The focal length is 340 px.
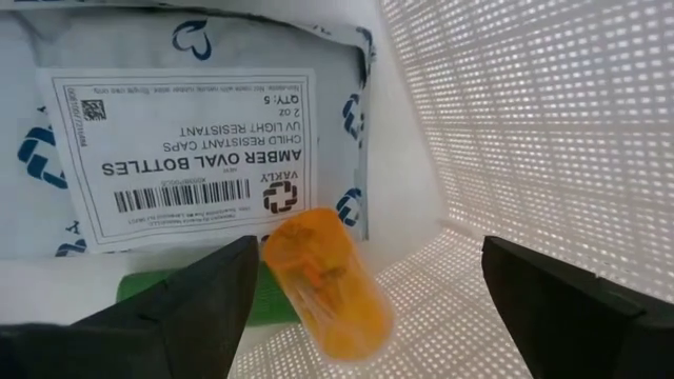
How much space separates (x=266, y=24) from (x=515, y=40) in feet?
0.335

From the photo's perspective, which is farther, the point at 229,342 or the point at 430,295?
the point at 430,295

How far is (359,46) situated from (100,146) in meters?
0.115

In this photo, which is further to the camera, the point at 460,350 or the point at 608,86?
the point at 460,350

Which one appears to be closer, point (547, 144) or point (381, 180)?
point (547, 144)

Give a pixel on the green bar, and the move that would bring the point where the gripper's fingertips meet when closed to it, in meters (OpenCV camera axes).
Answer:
(276,304), offset (-0.046, 0.042, 0.070)

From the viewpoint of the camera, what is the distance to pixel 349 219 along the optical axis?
0.174 metres

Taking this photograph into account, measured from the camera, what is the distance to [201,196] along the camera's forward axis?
148 mm

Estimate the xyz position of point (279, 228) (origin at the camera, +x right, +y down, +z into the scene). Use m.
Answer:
(-0.031, 0.019, 0.164)

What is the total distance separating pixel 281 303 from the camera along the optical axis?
0.590 ft

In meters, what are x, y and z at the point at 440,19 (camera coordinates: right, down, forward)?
(0.047, -0.083, 0.166)

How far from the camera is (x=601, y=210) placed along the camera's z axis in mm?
140

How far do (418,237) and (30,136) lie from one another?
0.210m

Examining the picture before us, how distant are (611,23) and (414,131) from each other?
125mm

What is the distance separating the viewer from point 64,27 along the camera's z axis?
11.9 cm

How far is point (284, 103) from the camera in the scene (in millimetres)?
149

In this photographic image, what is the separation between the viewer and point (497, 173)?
0.183 meters

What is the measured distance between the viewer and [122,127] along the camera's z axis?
0.131 meters

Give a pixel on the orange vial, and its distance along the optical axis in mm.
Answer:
[320, 279], 157 mm

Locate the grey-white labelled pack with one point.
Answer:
[190,137]
